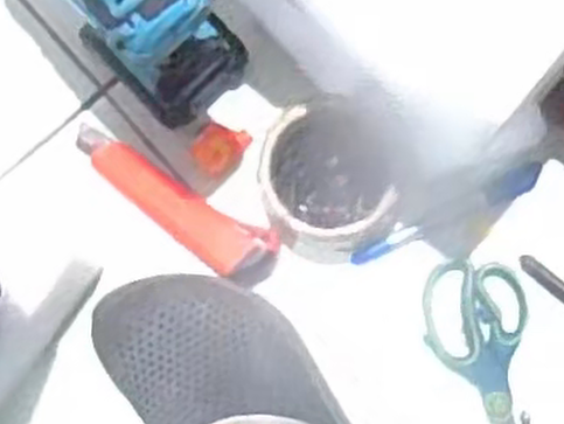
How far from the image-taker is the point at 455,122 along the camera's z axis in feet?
1.906

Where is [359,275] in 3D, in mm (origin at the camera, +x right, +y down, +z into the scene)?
(49, 40, 590)

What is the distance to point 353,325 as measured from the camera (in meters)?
0.588

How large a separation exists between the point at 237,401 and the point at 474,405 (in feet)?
0.474

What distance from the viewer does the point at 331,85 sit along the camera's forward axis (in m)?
0.588

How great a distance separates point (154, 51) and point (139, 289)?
0.174 metres

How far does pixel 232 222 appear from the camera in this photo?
0.601 metres

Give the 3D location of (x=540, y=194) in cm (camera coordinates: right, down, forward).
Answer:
(16.2, -1.1, 57.7)

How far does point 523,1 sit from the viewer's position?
0.570 meters

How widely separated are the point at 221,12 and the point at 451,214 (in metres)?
0.197

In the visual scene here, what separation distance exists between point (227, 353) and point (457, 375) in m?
0.142

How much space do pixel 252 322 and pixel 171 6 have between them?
0.683 feet

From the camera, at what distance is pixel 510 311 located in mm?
566

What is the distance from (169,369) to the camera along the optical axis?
549 mm

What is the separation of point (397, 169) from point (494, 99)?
0.074 m

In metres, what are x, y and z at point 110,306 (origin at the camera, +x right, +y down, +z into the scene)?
(-0.102, 0.056, 0.562)

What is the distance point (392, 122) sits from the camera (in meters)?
0.587

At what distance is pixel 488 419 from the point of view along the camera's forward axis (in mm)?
558
